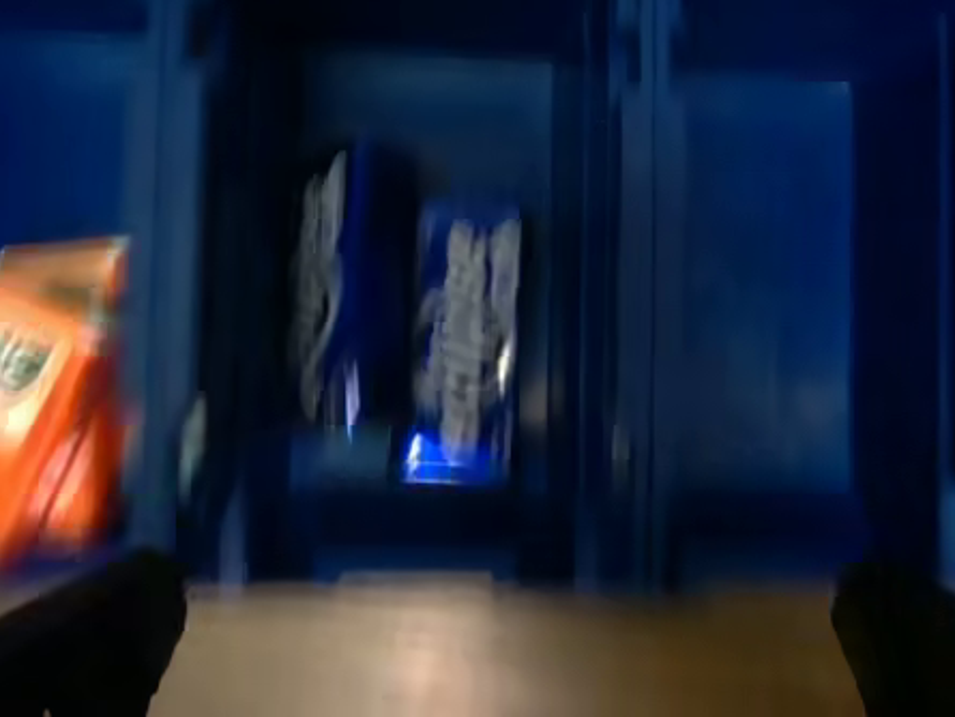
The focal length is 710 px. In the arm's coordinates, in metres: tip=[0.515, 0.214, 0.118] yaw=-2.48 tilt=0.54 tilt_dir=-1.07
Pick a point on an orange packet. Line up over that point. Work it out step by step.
Orange packet: pixel (7, 408)
Spot straight below the gripper: (486, 461)
Gap right in the picture: about -0.114 m
Gap up in the picture: about 0.014 m
Picture right, in the arm's axes = (cos(yaw), sin(yaw)) = (cos(-2.48), sin(-2.48)) = (-0.789, -0.614)
Picture up, in the arm's axes = (-sin(yaw), cos(yaw)) = (0.614, -0.789)
Move = gap right * picture right + gap up * picture up = -0.114 * (-0.789, -0.614) + 0.014 * (0.614, -0.789) = (0.099, 0.059) m
Target = tip + move = (0.515, 0.214) + (0.099, 0.059) = (0.614, 0.273) m
Length of the move = sqrt(0.099^2 + 0.059^2) = 0.115 m
Lined up before moving (within 0.02 m)? 0.115 >= 0.02, so no
